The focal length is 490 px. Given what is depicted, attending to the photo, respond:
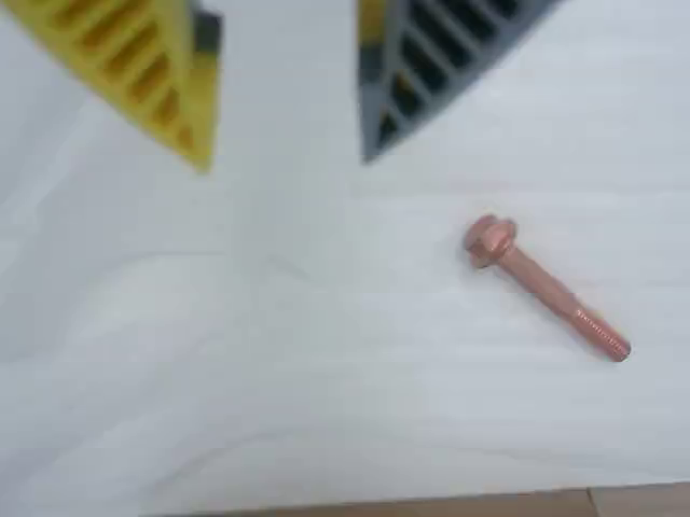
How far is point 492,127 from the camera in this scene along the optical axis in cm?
21.4

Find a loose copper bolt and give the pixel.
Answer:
(543,285)

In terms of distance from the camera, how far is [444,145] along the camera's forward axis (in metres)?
0.216

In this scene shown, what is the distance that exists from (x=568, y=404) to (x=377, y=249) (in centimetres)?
10.5

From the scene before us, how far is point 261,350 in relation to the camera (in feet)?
0.728

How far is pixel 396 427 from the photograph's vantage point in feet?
0.713

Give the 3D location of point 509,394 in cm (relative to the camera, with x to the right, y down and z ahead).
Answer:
(7.6, 6.2, 21.3)

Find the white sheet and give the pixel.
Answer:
(322,377)

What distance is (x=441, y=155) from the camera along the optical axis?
0.216 m

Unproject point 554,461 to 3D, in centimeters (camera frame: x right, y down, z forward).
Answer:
(9.4, 8.9, 20.9)

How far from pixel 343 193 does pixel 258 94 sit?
5.9 cm

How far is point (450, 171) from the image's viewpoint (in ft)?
0.711

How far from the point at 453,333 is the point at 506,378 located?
0.029 m

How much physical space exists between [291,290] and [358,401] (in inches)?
2.27

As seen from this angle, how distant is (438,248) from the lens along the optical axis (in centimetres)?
21.8

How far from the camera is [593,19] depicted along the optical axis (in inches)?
8.19
